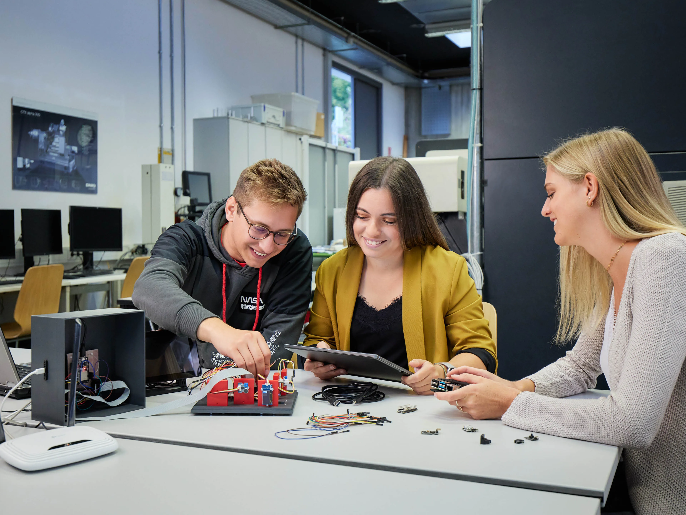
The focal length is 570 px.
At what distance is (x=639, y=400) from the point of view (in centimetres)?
108

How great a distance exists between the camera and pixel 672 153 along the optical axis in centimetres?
243

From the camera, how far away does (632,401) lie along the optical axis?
3.54 feet

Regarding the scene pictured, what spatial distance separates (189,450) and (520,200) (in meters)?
2.08

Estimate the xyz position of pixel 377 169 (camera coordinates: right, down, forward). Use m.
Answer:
(0.11, -0.28, 1.79)

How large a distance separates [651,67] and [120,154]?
4.75 meters

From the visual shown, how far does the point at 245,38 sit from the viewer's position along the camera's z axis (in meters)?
7.32

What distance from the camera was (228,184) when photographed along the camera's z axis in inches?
250

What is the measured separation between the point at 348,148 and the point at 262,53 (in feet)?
6.70

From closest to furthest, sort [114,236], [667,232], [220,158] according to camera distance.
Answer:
[667,232], [114,236], [220,158]

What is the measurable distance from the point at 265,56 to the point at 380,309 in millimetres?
6674

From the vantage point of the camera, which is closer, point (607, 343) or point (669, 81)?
point (607, 343)

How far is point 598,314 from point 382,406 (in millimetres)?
607

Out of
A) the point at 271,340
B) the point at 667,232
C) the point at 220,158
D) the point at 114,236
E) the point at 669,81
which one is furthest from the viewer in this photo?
the point at 220,158

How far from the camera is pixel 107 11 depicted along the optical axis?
5.39m

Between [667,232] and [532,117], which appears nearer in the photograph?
[667,232]

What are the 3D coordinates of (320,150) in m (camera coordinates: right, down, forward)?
(-0.32, -1.54, 8.18)

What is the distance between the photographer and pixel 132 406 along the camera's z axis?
1.33 metres

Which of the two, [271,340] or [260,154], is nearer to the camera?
[271,340]

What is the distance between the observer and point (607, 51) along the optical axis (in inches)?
98.3

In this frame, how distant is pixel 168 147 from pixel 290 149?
1815 millimetres

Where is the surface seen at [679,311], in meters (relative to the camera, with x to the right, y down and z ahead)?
(0.65, 0.10, 1.09)

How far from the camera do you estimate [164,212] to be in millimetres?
5562
